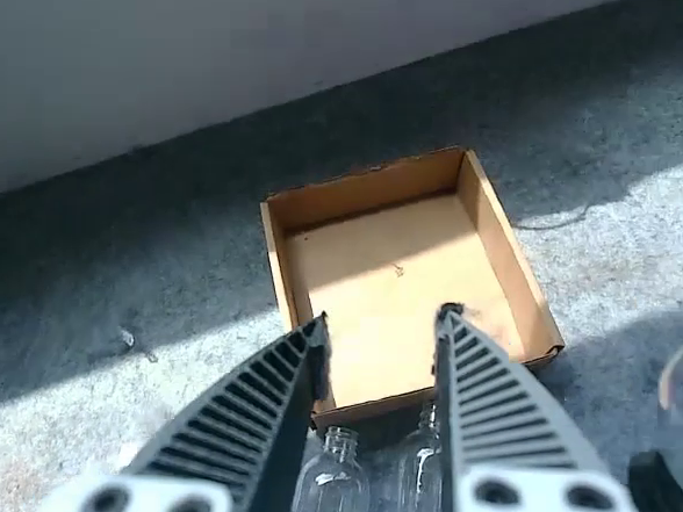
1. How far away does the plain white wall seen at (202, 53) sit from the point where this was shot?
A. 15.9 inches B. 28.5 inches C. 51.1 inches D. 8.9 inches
A. 15.9 inches
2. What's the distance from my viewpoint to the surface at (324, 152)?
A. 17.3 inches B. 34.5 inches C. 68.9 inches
A. 17.3 inches
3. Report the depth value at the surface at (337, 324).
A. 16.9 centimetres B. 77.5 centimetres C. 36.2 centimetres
C. 36.2 centimetres
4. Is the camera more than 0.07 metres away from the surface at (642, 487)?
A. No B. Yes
B. Yes
